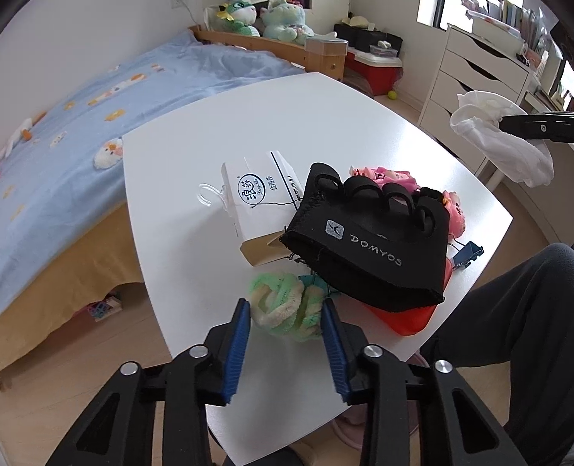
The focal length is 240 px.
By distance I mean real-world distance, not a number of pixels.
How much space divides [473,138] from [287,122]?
0.19 m

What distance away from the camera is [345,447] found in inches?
15.63

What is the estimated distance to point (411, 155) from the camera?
0.22 metres

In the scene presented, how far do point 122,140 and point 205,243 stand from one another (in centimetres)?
23.8

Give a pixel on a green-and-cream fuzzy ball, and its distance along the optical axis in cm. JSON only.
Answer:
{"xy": [282, 306], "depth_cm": 10.7}

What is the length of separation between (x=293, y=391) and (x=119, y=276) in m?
0.52

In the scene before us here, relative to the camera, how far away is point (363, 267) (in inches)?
4.18

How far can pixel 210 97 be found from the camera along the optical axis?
296 mm

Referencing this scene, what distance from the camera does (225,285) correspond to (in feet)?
0.48

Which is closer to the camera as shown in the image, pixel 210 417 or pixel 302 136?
pixel 210 417

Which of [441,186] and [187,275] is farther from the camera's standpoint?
[441,186]

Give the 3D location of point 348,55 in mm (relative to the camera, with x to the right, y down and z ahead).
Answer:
(387, -1140, 1164)

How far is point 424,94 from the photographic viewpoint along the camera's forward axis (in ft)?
3.90

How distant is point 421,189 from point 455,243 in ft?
0.18

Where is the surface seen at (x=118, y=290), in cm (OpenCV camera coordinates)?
(-54.7, 17.7, 61.6)

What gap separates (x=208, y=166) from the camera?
0.21 meters

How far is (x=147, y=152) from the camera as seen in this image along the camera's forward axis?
229 mm

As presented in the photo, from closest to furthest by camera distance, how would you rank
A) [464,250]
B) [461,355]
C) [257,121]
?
1. [464,250]
2. [257,121]
3. [461,355]
